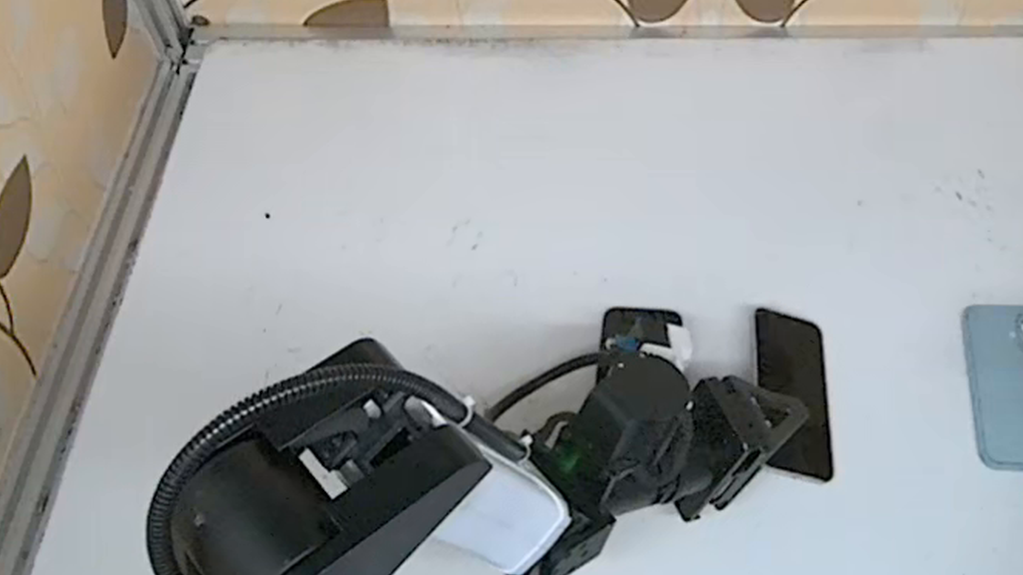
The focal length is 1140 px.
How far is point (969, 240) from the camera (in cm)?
106.8
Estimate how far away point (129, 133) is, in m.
1.206
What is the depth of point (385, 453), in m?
0.559
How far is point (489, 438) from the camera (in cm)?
60.4
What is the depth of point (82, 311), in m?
1.072
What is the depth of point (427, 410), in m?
0.562
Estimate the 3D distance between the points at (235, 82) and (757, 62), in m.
0.558
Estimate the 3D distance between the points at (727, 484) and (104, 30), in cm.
77.8
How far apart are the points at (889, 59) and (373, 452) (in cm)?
80.1
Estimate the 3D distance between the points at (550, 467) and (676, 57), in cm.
56.3
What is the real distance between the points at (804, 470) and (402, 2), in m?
0.660
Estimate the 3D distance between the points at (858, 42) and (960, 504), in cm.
51.6
